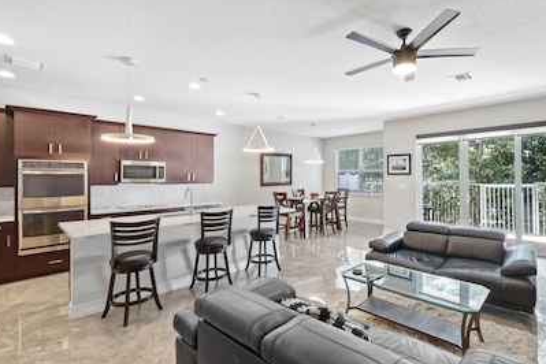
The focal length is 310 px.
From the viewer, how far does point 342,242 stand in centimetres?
617

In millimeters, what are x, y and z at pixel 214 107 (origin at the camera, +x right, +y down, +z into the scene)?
(-993, -1364, 5830)

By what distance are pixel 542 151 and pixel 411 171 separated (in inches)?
89.2

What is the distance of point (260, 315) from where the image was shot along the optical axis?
1.44 m

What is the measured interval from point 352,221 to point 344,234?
207 centimetres

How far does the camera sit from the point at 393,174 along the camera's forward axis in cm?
661

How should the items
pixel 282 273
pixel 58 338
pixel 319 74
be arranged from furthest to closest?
pixel 282 273 > pixel 319 74 > pixel 58 338

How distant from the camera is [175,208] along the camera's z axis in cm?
627

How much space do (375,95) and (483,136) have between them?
89.3 inches

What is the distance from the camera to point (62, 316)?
11.1ft

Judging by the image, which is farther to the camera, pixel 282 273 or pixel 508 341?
pixel 282 273

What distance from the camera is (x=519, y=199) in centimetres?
472

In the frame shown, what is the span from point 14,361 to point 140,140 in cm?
233

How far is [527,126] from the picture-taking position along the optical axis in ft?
14.9

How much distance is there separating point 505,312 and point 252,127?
21.2ft

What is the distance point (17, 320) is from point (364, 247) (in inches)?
190

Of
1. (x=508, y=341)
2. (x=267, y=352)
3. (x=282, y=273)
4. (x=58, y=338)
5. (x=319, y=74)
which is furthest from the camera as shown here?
(x=282, y=273)

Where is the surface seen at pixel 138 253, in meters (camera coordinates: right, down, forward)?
(-1.29, 0.71, 3.34)

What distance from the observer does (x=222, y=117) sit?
679 cm

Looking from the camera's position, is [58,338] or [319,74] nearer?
[58,338]

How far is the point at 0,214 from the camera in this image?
4.82 metres

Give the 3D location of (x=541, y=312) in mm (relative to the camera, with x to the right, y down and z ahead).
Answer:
(2665, 1287, 2799)

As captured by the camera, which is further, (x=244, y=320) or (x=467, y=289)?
(x=467, y=289)
